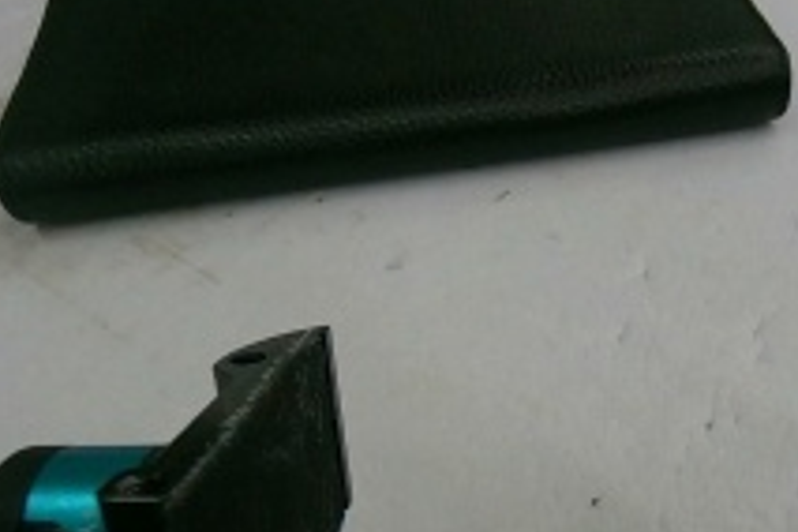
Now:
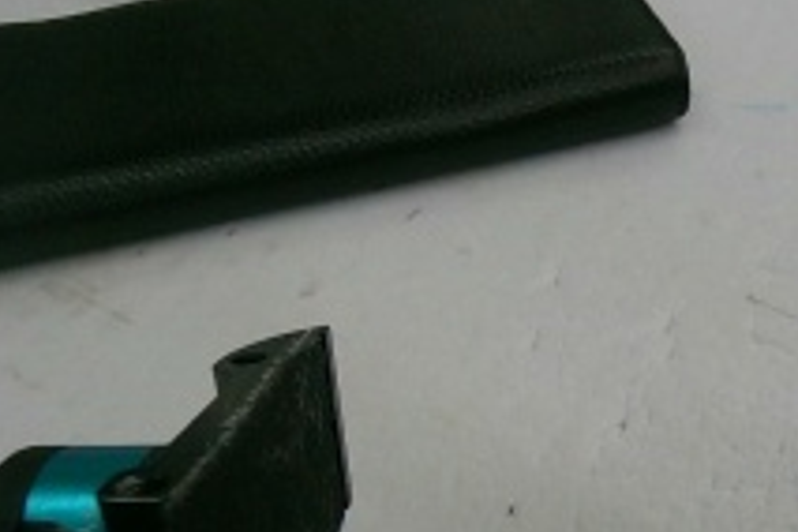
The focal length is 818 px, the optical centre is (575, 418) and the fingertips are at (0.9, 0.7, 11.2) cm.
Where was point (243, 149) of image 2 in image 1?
[341, 117]
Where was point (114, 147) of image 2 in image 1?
[213, 106]
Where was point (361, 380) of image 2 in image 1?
[444, 359]
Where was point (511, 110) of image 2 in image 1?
[610, 98]
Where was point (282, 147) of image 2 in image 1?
[380, 119]
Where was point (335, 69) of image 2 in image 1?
[435, 43]
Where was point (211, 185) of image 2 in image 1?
[306, 151]
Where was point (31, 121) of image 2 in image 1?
[132, 74]
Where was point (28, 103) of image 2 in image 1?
[129, 55]
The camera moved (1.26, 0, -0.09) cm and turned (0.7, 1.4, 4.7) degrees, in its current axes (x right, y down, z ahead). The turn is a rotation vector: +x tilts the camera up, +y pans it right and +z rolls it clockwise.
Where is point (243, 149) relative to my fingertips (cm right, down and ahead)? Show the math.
Match in image 1: (341, 117)
Lens distortion: small
With the camera's turn undone = (341, 117) rotated by (-0.7, -1.4, -4.7) degrees = (297, 147)
Disparity in x = 297 - 243 = 54 px
Pixels from centre = 297 - 575 = -278 px
Depth = (focal length * move right - pixels from centre * move ahead) / disparity = (818 * 1.26 - (-278) * (-0.09)) / 54 = (1030.68 - 25.02) / 54 = 1005.66 / 54 = 18.6 cm
Right of the camera = (x - centre x) * depth / focal length = (243 - 575) * 18.6 / 818 = -7.5 cm
Down from the camera = (y - centre y) * depth / focal length = (149 - 418) * 18.6 / 818 = -6.1 cm
Offset = (right, down, depth) - fingertips = (-7.5, -6.1, 18.6) - (0.9, 0.7, 11.2) = (-8.4, -6.8, 7.4) cm
Between the fingers? no
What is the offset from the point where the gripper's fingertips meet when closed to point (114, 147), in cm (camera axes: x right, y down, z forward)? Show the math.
Match in image 1: (213, 106)
Lens distortion: small
With the camera's turn undone = (213, 106) rotated by (-0.7, -1.4, -4.7) degrees = (166, 146)
Disparity in x = 166 - 114 = 52 px
Pixels from centre = 166 - 575 = -409 px
Depth = (focal length * move right - pixels from centre * move ahead) / disparity = (818 * 1.26 - (-409) * (-0.09)) / 52 = (1030.68 - 36.81) / 52 = 993.87 / 52 = 19.1 cm
Right of the camera: about -10.9 cm
Down from the camera: about -6.4 cm
Offset = (right, down, depth) - fingertips = (-10.9, -6.4, 19.1) - (0.9, 0.7, 11.2) = (-11.8, -7.1, 7.9) cm
Between the fingers? no
